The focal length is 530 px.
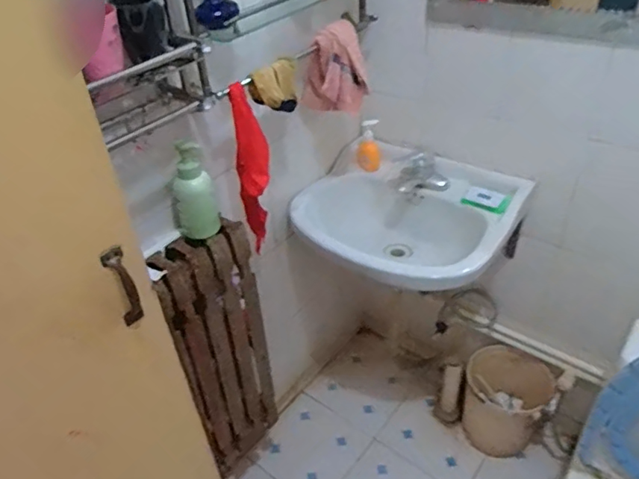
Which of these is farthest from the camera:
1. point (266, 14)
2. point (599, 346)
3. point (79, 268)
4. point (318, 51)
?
point (599, 346)

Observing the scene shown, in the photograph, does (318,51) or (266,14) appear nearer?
(266,14)

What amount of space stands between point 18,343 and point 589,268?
4.209ft

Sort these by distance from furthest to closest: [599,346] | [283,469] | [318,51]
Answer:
1. [283,469]
2. [599,346]
3. [318,51]

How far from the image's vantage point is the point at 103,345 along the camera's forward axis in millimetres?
758

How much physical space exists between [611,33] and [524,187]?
14.14 inches

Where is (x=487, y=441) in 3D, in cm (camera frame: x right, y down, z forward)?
(49.2, 59.6, 158.8)

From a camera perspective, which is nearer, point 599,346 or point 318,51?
point 318,51

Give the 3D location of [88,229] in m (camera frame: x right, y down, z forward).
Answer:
(-0.310, -0.014, 0.689)

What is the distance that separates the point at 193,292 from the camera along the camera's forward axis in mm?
1039

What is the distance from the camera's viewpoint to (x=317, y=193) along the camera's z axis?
1437 mm

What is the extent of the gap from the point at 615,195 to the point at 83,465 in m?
1.24

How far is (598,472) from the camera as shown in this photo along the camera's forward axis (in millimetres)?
1171

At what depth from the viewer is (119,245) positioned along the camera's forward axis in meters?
0.71

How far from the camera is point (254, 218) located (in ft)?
3.89

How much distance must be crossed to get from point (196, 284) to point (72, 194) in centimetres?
41.5

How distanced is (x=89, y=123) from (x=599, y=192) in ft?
3.77

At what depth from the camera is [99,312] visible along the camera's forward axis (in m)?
0.74

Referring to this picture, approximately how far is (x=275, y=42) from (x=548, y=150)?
700 mm

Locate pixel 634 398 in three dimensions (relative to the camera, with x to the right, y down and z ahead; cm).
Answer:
(60.1, 30.4, 104.7)

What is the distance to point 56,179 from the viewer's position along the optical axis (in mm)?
634

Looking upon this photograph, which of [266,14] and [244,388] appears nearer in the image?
[266,14]

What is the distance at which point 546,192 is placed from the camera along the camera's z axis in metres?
1.35
